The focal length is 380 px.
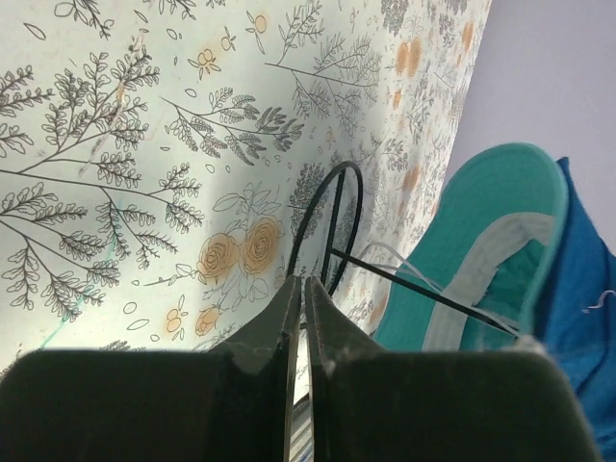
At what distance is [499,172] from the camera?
22.3cm

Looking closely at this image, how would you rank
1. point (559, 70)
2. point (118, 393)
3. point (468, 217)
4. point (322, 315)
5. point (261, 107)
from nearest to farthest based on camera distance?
1. point (118, 393)
2. point (322, 315)
3. point (261, 107)
4. point (468, 217)
5. point (559, 70)

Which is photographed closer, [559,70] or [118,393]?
[118,393]

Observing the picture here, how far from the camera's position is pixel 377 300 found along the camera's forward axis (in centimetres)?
55.1

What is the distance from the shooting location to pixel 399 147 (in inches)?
17.48

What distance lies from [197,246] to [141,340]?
0.052m

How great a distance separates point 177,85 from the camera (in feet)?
0.511

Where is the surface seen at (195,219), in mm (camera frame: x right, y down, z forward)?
(-57, -8, 187)

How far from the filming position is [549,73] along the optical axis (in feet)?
2.291

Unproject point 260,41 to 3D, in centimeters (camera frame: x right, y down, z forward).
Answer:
(-2.6, -10.0, 19.1)

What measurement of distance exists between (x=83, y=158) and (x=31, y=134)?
0.018 metres

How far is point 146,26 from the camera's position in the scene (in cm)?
13.7

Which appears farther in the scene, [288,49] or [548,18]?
[548,18]

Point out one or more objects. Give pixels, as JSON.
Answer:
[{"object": "teal hat", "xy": [481, 250]}]

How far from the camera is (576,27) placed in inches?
26.51

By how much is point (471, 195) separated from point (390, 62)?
180 mm

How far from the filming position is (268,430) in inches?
2.31

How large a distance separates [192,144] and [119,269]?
6.4 centimetres
